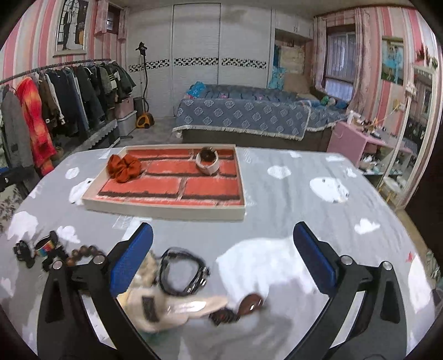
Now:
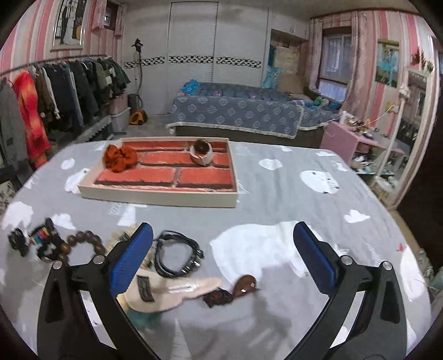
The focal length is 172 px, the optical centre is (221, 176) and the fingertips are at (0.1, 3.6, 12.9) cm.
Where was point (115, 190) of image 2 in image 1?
[119, 203]
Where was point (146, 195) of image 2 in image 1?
[151, 208]
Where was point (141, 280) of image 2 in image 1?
[146, 300]
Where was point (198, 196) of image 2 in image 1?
[204, 209]
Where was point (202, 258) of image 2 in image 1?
[208, 276]
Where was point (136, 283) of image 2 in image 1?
[141, 304]
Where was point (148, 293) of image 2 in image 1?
[153, 314]
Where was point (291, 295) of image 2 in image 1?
[298, 312]
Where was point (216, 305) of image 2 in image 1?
[222, 323]
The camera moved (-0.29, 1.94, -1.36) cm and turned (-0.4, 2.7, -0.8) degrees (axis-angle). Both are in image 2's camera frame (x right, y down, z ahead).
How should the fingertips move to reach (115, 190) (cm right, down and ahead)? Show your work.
In image 1: (119, 203)
Lens distortion: too large to triangulate
Depth ≈ 27.4 cm
Right of the camera ≈ -19.6 cm
Down from the camera ≈ 2.7 cm
From the fingertips = (right, down, depth) − fingertips = (-19.6, 2.7, 27.4) − (0.1, 3.6, 12.9) = (-19.7, -0.9, 14.5) cm
If I closed now, would that point be between the fingertips? no
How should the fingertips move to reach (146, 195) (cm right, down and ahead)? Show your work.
In image 1: (151, 208)
Lens distortion: too large to triangulate
Depth ≈ 28.1 cm
Right of the camera ≈ -13.1 cm
Down from the camera ≈ 3.3 cm
From the fingertips = (right, down, depth) − fingertips = (-13.1, 3.3, 28.1) − (0.1, 3.6, 12.9) = (-13.2, -0.3, 15.2) cm
If I closed now, would that point be between the fingertips? no
